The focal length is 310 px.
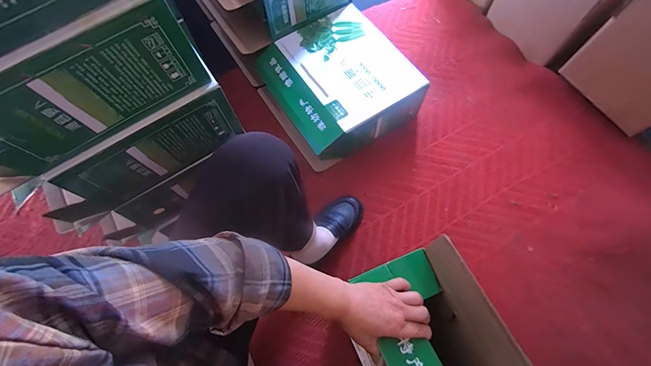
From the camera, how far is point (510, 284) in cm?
74.4

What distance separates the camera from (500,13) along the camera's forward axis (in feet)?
3.31

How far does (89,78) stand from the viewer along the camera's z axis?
1.125 feet

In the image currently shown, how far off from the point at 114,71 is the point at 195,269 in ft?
0.85

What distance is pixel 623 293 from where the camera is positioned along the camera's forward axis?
0.74 meters

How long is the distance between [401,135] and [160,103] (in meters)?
0.64

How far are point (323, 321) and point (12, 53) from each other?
0.68m

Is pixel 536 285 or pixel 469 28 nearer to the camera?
pixel 536 285

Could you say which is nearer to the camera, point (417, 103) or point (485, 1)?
point (417, 103)

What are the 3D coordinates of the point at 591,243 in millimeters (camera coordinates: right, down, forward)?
(649, 148, 770)

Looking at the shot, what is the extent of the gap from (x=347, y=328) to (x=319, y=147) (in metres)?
0.45

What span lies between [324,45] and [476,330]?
750 mm

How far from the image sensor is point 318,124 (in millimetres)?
775

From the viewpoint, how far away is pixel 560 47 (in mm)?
923

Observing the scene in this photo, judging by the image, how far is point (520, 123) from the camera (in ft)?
3.00

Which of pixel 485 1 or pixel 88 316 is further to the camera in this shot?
pixel 485 1

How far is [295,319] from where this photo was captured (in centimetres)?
71.1

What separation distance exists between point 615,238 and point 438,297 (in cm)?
58.0

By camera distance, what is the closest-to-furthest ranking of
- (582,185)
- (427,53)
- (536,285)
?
(536,285) < (582,185) < (427,53)

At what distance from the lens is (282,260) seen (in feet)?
1.18

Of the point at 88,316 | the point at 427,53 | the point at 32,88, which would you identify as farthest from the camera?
the point at 427,53

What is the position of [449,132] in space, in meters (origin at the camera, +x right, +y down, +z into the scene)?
(0.360, -0.148, 0.912)

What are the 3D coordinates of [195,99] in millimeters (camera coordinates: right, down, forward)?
(-188, -121, 444)
